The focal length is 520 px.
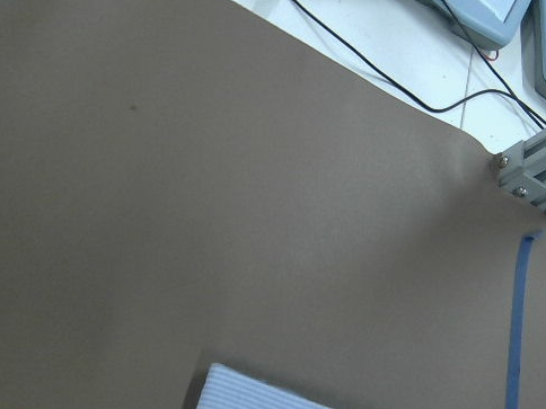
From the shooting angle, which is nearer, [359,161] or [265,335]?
[265,335]

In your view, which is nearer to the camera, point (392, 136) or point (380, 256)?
point (380, 256)

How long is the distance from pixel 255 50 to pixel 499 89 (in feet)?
1.310

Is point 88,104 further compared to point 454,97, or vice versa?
point 454,97

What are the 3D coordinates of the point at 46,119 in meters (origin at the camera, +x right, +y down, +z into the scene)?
(-0.114, -0.043, 0.270)

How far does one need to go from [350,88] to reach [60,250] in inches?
8.76

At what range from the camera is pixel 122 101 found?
0.292 metres

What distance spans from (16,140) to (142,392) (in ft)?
0.445

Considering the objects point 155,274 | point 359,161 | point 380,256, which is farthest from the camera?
point 359,161

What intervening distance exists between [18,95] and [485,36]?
53.6 centimetres

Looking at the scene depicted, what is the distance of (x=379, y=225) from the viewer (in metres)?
0.329

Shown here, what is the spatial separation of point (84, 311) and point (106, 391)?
0.037 metres

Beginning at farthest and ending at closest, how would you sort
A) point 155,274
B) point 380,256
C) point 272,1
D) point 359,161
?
point 272,1, point 359,161, point 380,256, point 155,274

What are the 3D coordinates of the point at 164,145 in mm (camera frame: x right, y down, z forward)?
(-59, -32, 291)

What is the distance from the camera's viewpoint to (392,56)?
22.51 inches

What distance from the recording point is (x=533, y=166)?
361mm

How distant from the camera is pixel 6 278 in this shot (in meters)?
0.231

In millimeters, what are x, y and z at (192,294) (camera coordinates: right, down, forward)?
(-40, 45, 262)

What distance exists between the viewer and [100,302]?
243 millimetres

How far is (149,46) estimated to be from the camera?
0.315m

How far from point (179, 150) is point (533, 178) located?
24.7 centimetres

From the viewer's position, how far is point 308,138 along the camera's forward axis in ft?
1.101

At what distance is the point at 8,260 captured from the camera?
23.5 cm
